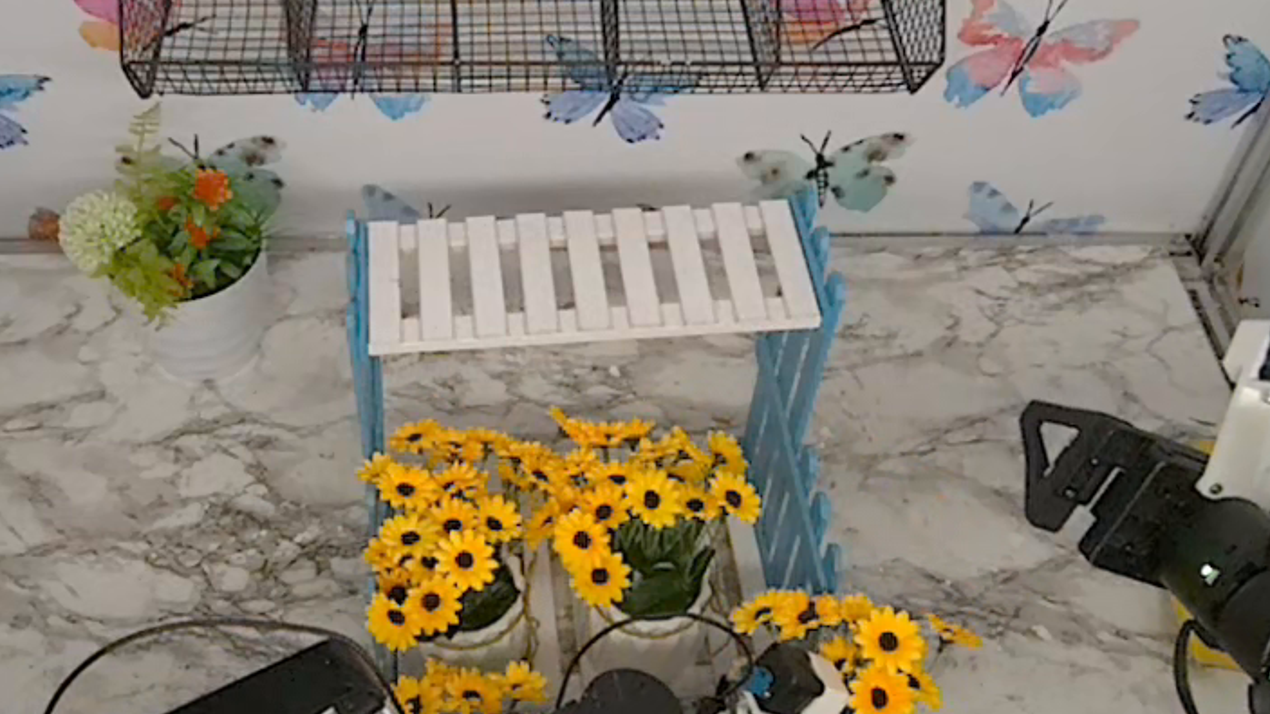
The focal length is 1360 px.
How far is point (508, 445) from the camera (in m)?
0.897
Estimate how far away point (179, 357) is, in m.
1.147
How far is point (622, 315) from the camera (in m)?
0.816
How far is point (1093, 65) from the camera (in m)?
1.137
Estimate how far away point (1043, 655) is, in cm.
98.0
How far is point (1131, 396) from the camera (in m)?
1.125
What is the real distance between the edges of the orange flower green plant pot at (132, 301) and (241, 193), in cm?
11.4
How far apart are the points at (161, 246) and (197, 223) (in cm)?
5.4
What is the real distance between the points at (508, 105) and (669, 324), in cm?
42.1
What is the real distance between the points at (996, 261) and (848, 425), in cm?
24.4
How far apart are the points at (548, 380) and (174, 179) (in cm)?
34.4
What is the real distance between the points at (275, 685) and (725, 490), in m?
0.381
